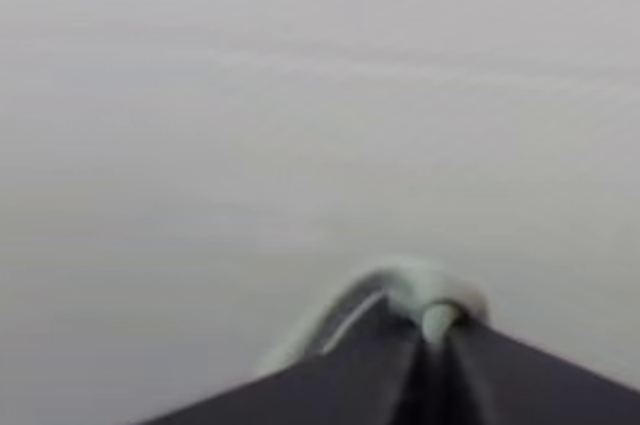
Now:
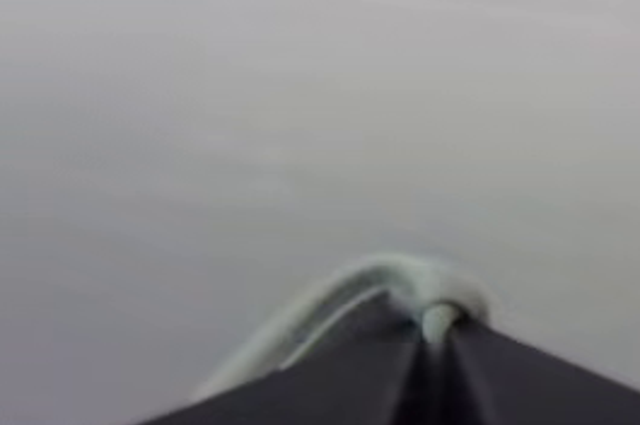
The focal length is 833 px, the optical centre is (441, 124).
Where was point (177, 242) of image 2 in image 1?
[202, 296]
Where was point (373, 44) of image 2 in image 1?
[394, 98]
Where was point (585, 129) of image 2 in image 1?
[609, 177]
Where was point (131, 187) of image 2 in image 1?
[154, 241]
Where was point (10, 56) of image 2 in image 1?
[30, 112]
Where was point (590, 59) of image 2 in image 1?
[612, 107]
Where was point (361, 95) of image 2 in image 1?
[383, 149]
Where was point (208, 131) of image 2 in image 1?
[231, 186]
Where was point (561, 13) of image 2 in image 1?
[582, 62]
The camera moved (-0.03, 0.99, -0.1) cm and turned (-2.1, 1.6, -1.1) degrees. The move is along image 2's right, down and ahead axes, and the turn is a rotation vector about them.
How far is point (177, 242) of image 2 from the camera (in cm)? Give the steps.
In image 1: (202, 296)
Lens distortion: too large to triangulate
Depth ≈ 39.3 cm
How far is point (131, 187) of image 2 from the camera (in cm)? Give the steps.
In image 1: (154, 241)
Lens distortion: too large to triangulate
Depth ≈ 38.5 cm
